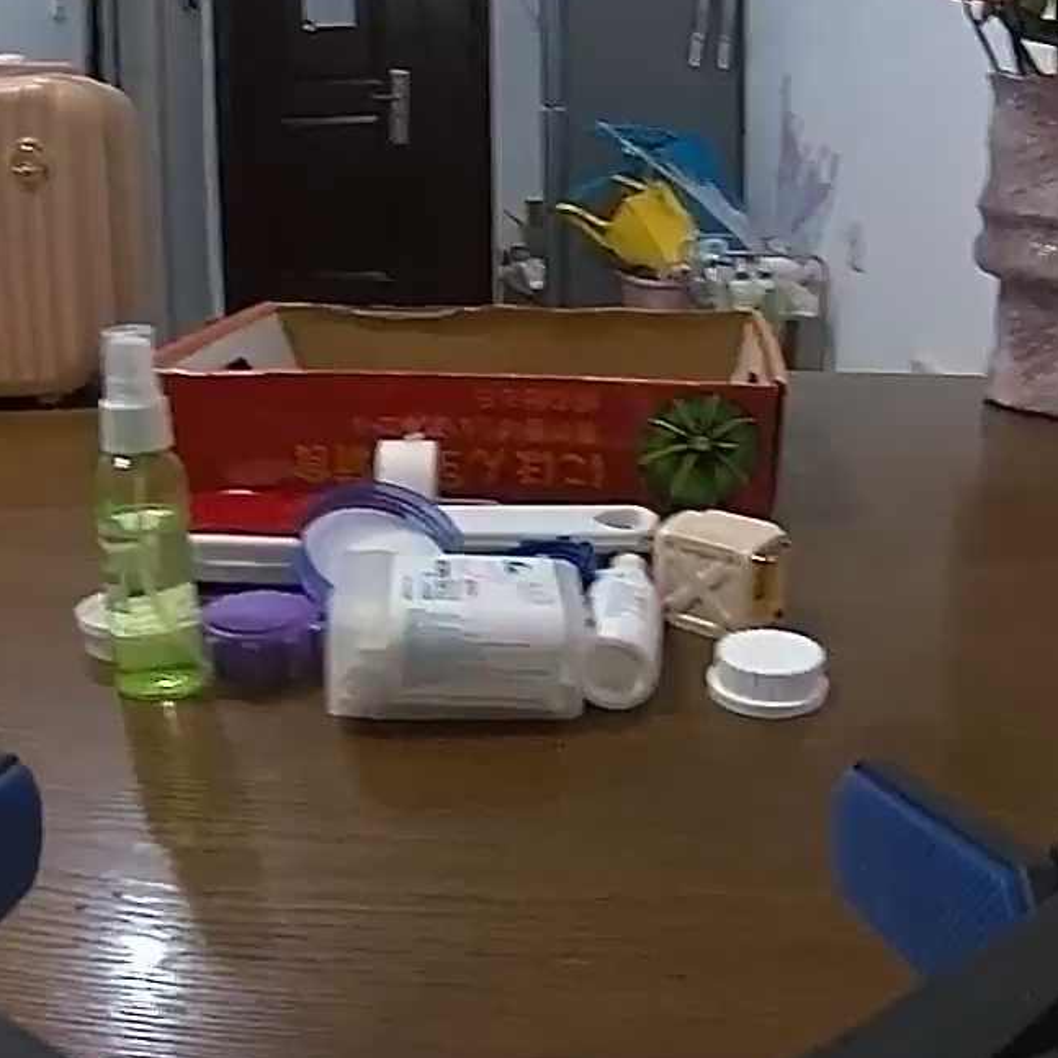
If this photo were mirrored by mistake, on which side of the white cap at (771, 671) would the purple jar appear, left or right? right
Answer false or true: the white cap at (771, 671) is to the right of the purple jar. true
